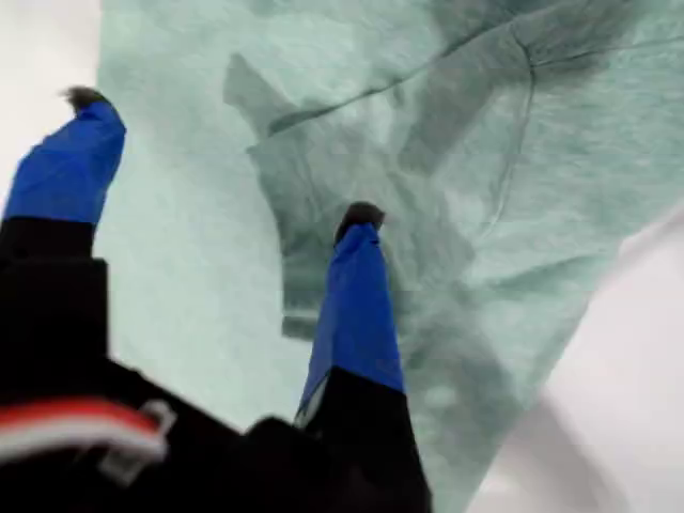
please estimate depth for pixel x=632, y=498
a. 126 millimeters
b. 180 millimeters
b

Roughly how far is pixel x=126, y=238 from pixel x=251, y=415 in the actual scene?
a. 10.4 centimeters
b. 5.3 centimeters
a

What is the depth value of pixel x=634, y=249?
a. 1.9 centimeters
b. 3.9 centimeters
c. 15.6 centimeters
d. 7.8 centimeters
c

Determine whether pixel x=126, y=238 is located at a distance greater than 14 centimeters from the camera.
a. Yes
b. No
a

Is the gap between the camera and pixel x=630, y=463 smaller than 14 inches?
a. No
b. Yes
b

